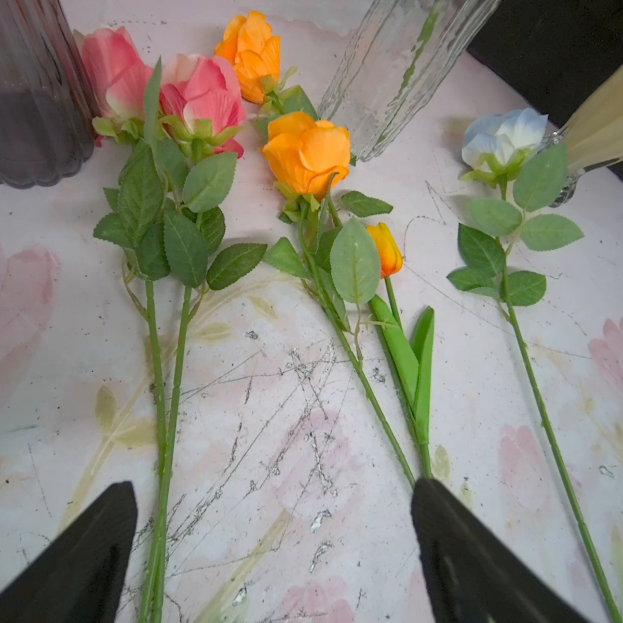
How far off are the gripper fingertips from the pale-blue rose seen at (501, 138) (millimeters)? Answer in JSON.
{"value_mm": 400}
